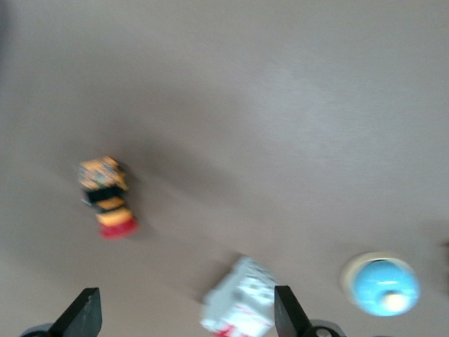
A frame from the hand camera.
1. Is the light blue bell near [380, 286] leftward or rightward of the gripper?
right
2. Say whether I should move up or down, in my camera's view, to point at the white-and-red block near [242, 305].
down
3. Could you tell me how far to the left or right the white-and-red block near [242, 305] is from the fingers in meters?
right by 0.043
